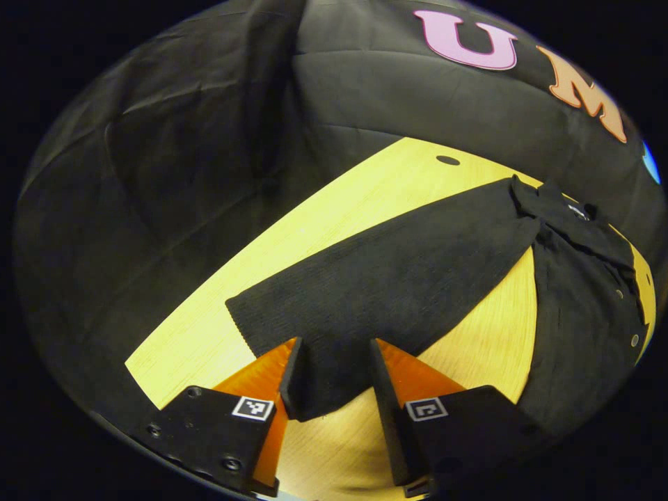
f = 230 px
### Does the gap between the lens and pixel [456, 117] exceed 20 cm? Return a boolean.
True

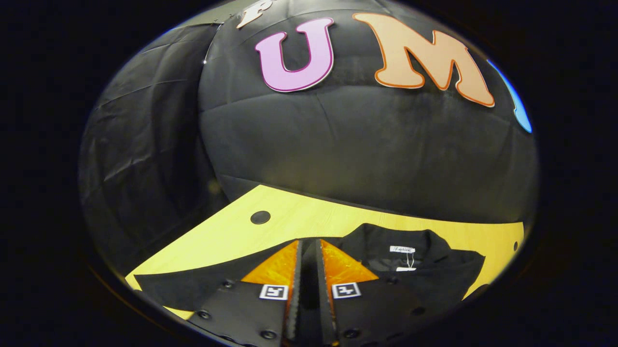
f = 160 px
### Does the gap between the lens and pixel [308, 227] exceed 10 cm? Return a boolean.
True

